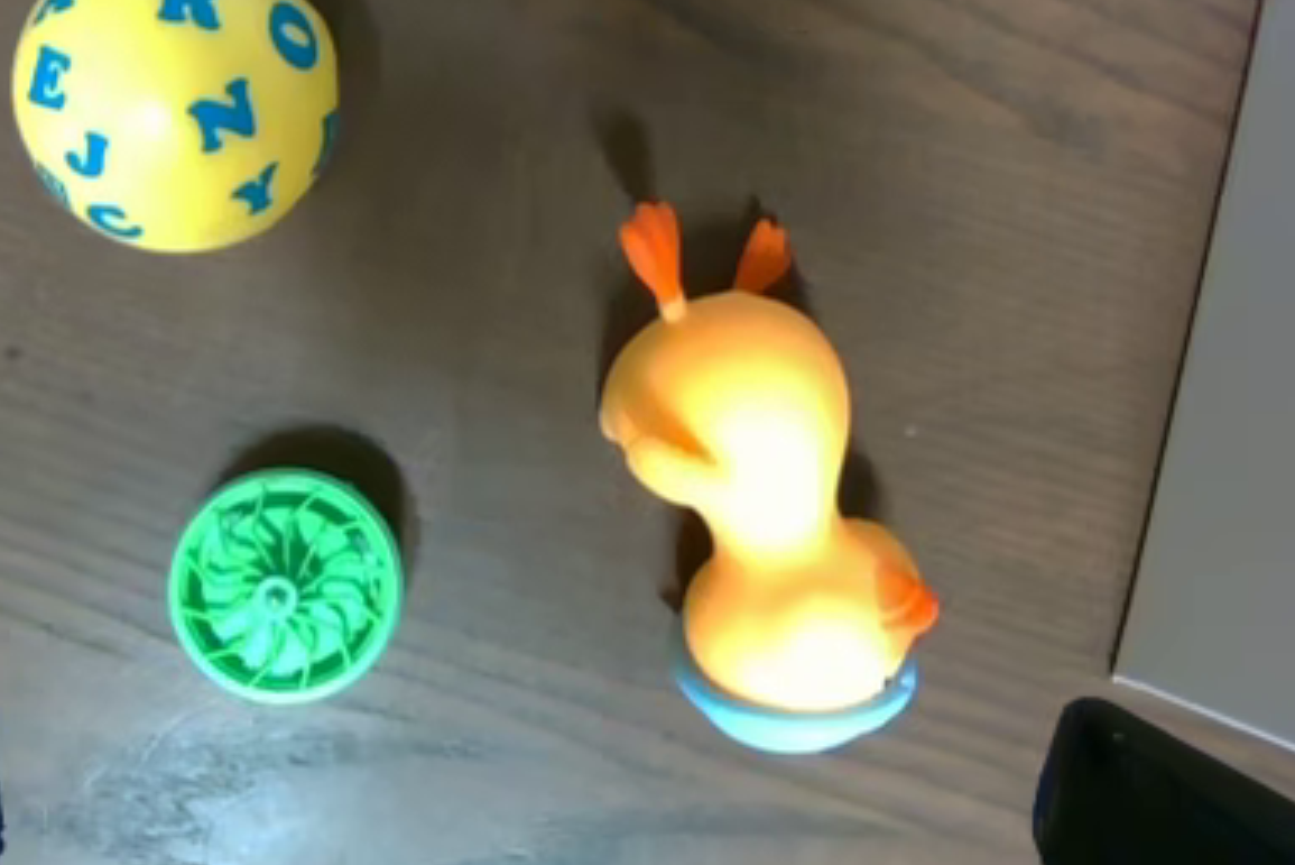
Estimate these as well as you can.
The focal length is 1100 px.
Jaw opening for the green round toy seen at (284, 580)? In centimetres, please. 5.1 centimetres
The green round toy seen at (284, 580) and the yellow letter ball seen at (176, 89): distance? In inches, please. 4.2 inches
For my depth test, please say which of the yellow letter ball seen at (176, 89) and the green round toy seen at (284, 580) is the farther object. the green round toy
